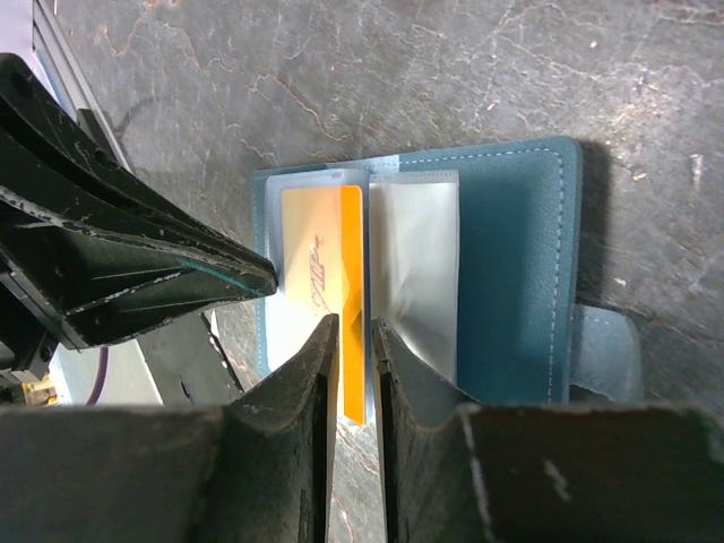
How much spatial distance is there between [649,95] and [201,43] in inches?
8.82

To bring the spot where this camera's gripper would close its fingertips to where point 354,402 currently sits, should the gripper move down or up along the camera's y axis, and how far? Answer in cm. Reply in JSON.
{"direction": "down", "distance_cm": 3.0}

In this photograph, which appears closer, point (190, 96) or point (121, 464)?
point (121, 464)

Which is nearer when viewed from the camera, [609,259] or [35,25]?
[609,259]

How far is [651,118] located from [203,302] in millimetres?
168

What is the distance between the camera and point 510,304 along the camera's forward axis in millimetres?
124

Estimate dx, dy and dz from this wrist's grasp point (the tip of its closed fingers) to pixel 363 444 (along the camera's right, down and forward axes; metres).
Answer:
(0.004, 0.056, 0.041)

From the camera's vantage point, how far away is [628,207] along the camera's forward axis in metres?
0.106

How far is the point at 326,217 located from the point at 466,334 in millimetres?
66

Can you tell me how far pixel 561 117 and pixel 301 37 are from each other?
116mm

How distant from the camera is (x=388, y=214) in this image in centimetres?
14.7

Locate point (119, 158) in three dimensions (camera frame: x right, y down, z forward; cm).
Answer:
(-19.9, -9.4, 36.3)

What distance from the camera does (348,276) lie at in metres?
0.159

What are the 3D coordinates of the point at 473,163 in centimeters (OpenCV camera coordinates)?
(3.3, -3.2, 12.7)

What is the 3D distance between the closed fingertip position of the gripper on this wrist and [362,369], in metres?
0.021

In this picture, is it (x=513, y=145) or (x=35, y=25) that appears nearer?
(x=513, y=145)

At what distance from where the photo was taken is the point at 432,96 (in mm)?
141

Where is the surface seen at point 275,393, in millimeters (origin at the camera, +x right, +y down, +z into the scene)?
(-16, 23, 85)

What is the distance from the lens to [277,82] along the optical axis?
0.648ft

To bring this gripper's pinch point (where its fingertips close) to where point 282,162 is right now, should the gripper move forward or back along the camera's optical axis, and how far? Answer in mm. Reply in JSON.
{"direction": "forward", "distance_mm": 54}

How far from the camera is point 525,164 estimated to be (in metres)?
0.116

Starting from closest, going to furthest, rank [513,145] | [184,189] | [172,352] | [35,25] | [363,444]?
[513,145], [363,444], [184,189], [172,352], [35,25]

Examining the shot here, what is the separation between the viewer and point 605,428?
1.30 inches

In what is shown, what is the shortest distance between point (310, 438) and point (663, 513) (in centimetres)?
4.8

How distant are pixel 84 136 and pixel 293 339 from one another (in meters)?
0.114

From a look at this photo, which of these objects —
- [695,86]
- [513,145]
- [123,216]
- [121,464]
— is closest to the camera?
[121,464]

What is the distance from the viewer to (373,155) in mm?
163
